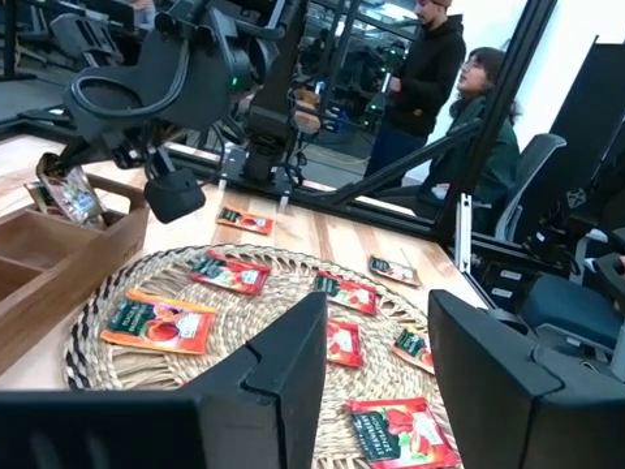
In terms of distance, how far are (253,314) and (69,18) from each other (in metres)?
0.29

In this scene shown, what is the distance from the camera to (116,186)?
1.470ft

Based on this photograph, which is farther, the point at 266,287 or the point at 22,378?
the point at 266,287

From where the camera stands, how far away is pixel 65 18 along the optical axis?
1.155 ft

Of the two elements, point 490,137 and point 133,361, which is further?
point 490,137

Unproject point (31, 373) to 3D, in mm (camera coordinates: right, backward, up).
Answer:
(-184, -288, -91)

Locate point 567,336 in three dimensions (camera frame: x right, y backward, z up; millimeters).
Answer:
(912, -1437, -366)

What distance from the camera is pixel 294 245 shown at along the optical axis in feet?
1.97

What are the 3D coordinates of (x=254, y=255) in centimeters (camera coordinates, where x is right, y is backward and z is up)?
(-6.9, -51.7, -2.6)

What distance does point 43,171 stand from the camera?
38.5 centimetres

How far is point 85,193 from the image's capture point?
0.41 m

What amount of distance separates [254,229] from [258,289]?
173 millimetres

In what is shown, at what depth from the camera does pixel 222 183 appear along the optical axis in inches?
28.97

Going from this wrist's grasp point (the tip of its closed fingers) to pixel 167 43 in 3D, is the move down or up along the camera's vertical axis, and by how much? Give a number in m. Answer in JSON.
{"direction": "up", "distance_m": 0.144}

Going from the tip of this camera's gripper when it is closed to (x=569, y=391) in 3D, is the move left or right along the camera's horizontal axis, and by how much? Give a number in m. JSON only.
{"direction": "right", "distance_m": 0.018}

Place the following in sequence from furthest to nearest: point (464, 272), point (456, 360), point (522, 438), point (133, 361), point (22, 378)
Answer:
point (464, 272) > point (133, 361) > point (22, 378) > point (456, 360) > point (522, 438)

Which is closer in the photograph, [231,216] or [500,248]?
[231,216]

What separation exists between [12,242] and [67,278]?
0.254 ft

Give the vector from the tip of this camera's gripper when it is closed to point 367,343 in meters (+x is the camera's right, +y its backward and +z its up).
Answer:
(0.038, -0.308, -0.088)

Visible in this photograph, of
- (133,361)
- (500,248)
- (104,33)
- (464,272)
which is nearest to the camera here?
(133,361)

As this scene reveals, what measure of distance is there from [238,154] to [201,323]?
0.46m

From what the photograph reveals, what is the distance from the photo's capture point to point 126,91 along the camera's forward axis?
0.997 ft

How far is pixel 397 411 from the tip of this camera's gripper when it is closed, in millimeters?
266

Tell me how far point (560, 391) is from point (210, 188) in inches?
27.29

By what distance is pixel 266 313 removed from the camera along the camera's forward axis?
41.7 cm

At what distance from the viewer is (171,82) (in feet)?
0.93

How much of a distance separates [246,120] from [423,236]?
1.284ft
